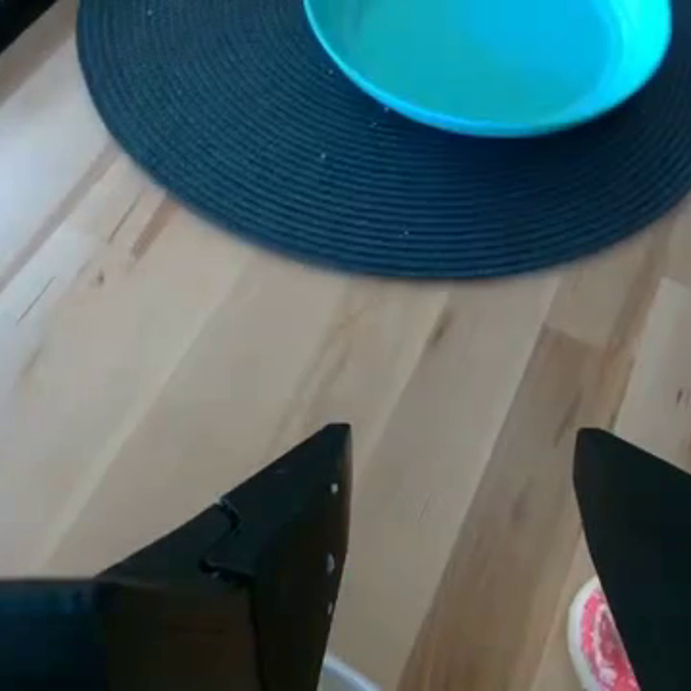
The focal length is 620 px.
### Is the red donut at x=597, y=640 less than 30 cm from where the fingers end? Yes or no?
Yes

